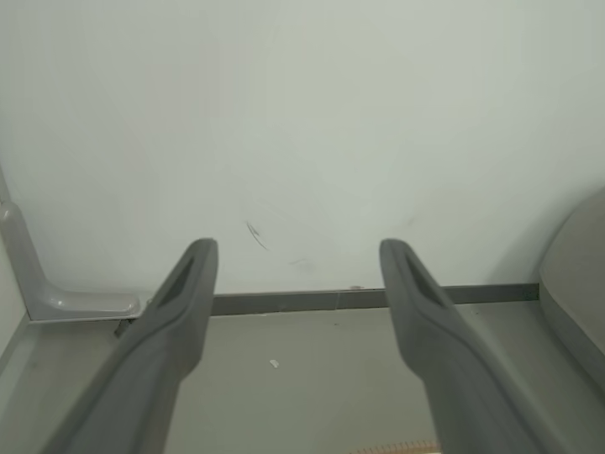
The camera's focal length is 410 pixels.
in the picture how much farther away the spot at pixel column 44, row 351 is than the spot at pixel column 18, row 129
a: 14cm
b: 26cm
a
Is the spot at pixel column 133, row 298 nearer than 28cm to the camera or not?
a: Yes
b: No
b
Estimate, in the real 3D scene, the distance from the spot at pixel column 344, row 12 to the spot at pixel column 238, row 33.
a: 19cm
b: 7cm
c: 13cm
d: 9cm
c
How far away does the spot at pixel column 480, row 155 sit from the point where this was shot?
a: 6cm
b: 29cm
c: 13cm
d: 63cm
d
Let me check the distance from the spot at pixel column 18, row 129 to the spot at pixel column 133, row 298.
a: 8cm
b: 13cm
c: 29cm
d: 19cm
c
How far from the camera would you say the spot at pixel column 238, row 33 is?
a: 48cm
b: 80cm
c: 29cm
a
